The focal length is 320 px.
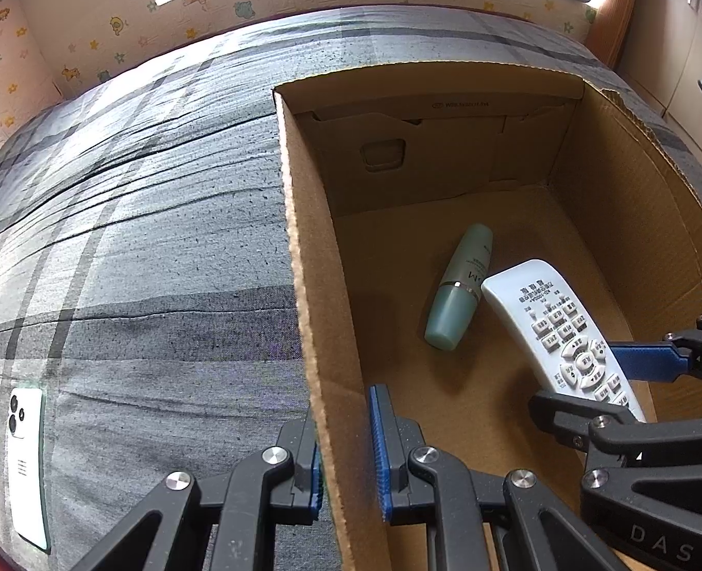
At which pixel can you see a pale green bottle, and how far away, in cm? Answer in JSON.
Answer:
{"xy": [461, 287], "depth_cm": 17.2}

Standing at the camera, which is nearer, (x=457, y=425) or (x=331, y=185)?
(x=457, y=425)

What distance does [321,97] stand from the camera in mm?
154

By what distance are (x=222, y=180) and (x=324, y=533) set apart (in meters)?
0.303

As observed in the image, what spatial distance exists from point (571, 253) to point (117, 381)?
36.4cm

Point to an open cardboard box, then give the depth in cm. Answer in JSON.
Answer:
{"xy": [301, 245], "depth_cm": 9.2}

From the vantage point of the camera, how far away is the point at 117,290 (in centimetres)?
23.0

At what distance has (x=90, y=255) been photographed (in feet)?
0.849

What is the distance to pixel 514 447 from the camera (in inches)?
5.76

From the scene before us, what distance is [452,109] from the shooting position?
17.2 centimetres

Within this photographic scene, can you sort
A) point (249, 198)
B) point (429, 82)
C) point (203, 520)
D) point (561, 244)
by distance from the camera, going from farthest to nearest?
1. point (249, 198)
2. point (561, 244)
3. point (429, 82)
4. point (203, 520)

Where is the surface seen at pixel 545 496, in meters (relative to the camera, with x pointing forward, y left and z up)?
(0.053, -0.048, -0.049)

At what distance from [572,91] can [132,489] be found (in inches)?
16.21

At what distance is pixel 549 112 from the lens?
0.173 meters

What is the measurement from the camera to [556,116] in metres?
0.175

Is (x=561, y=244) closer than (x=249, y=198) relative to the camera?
Yes

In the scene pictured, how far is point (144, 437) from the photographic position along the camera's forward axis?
16.2 centimetres

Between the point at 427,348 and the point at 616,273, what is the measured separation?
16.3 cm

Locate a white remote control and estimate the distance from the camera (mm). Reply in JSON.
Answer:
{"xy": [553, 328], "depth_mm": 125}

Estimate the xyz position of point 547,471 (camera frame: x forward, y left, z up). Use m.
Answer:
(0.136, -0.117, -0.105)
